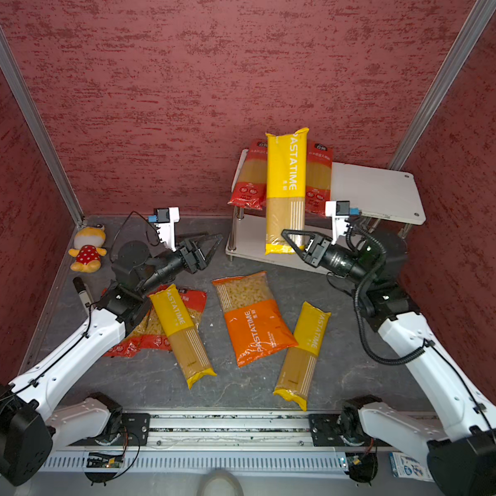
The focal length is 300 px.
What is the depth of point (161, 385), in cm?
82.5
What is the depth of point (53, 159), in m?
1.033
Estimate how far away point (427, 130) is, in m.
0.925
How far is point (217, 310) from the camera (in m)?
0.970
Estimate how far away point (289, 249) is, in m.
0.655
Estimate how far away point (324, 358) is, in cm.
88.0
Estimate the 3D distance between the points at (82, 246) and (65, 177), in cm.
27.3
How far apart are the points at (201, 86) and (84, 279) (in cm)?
72.8
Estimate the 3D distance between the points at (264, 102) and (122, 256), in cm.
65.4
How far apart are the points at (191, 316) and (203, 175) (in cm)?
51.1
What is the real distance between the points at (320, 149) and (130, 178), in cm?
66.5
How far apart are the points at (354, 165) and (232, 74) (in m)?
0.447
